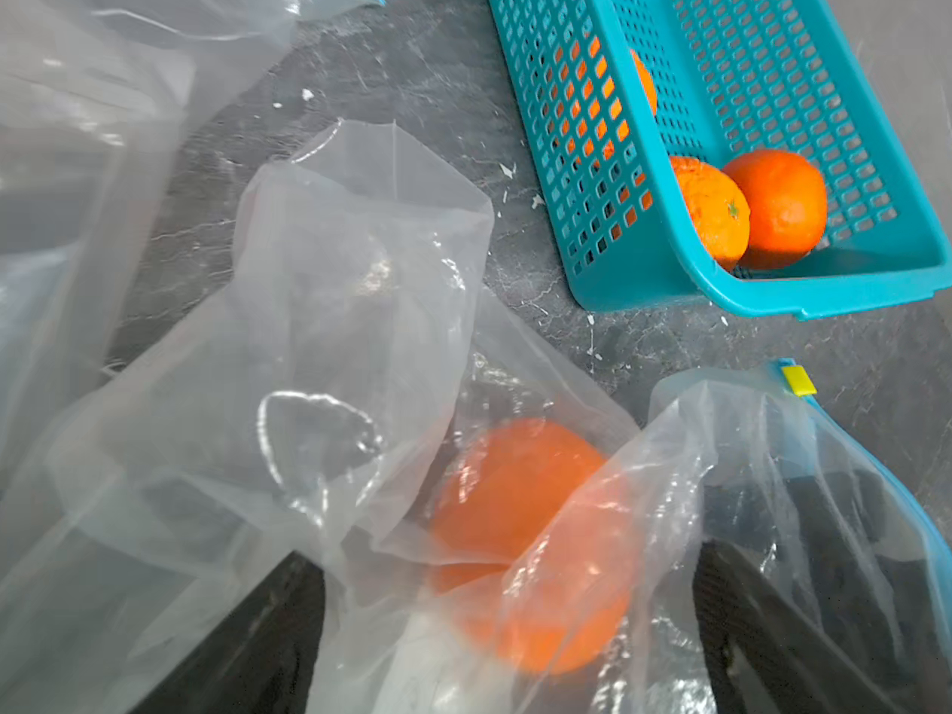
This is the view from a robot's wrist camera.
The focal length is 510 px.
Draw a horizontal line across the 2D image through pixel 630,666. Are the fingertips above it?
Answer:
Yes.
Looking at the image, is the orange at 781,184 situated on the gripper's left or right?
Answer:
For the orange at 781,184, it's right.
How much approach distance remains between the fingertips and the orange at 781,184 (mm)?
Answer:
Roughly 249 mm.
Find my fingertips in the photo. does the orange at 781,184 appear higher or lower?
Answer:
In the photo, the orange at 781,184 appears higher than the fingertips.
